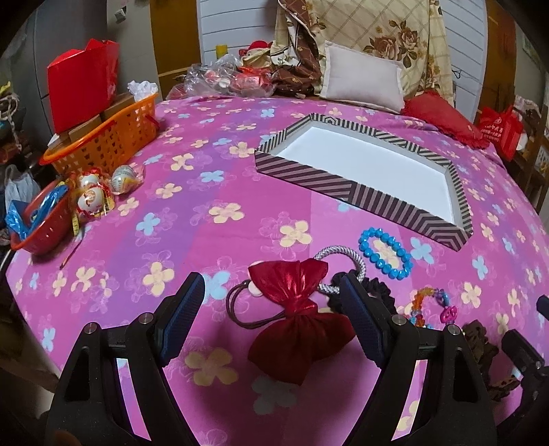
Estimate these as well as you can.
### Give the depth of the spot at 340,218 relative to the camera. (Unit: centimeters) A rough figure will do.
25cm

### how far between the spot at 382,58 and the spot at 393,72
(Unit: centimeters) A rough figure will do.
10cm

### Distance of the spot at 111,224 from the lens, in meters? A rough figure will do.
0.25m

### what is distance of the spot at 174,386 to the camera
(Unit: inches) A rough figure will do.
5in

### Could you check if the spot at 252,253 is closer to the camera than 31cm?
yes

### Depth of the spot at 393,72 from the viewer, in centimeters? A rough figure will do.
73cm

